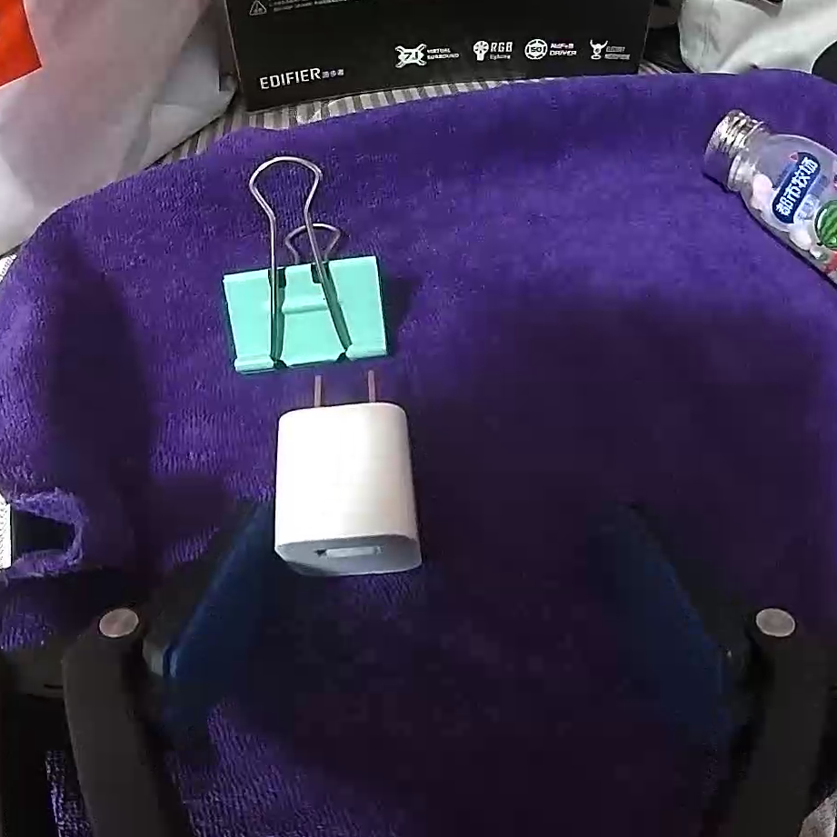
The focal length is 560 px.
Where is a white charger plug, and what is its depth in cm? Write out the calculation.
Pixel: (342, 473)
Opposite edges: (275, 482), (411, 469)
Size in the image = √((411 - 275)² + (482 - 469)²) = 137 px
Real size ≈ 2.6 cm
Depth = focal length × real size / size in the image = 560 × 2.6 / 137 = 10.6 cm
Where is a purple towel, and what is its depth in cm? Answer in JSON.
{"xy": [447, 735], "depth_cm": 9.5}
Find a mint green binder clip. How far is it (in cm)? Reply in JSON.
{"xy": [306, 313], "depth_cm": 14.1}
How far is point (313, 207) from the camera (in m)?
0.17
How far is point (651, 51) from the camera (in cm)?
28.8
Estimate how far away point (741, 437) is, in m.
0.13
